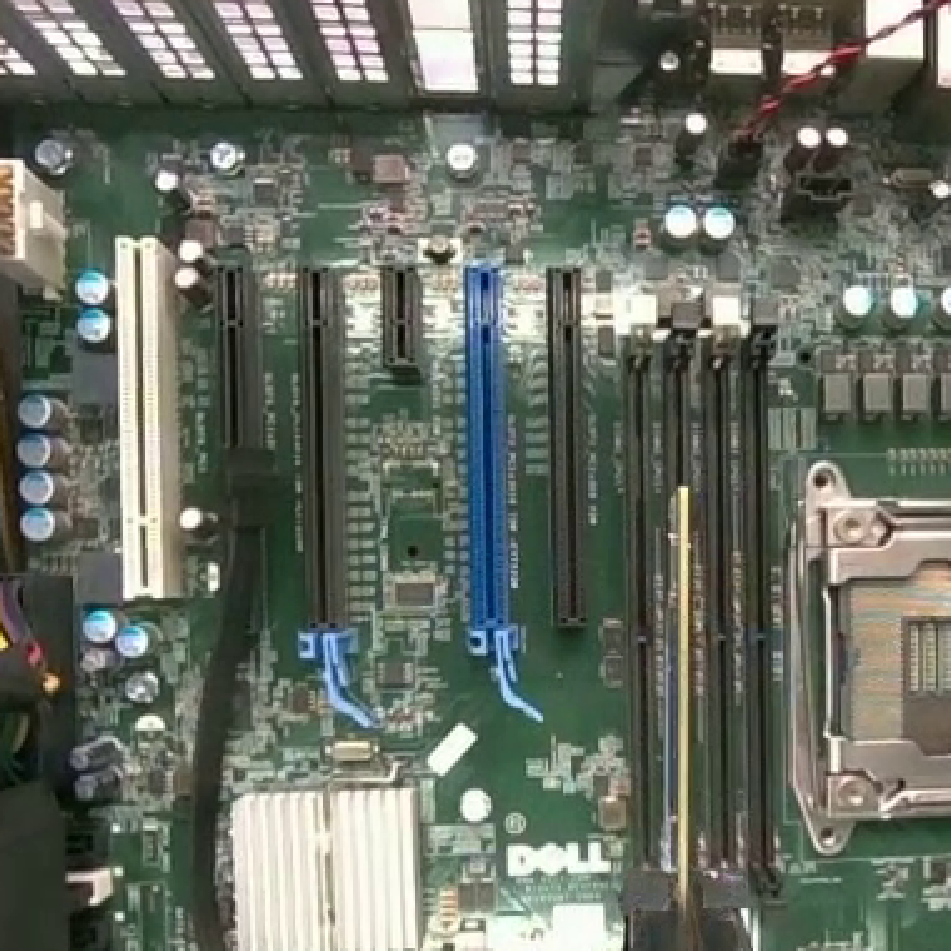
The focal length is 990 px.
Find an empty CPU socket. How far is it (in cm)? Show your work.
Location: (927, 639)
Opposite edges: (927, 502), (932, 817)
Apparent span = √((932 − 927)² + (817 − 502)²) = 315 px
Real span ≈ 8.3 cm
Distance = focal length × real span / apparent span = 990 × 8.3 / 315 = 26.1 cm
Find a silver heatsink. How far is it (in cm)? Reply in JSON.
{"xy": [321, 869], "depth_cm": 24.5}
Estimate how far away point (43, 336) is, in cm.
24.3
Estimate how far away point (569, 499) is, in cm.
25.2
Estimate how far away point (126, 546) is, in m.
0.231
